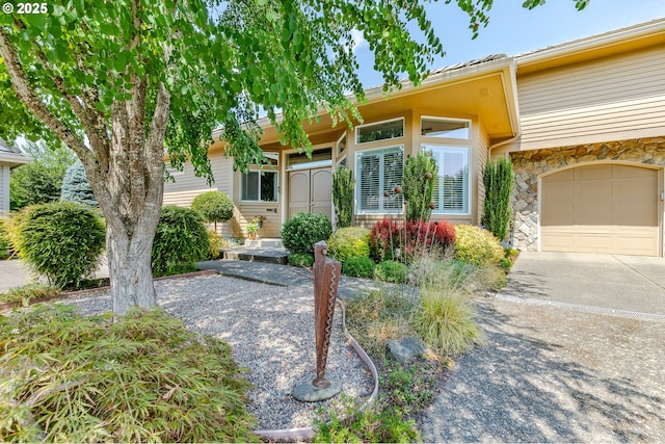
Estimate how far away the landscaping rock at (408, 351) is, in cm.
239.8
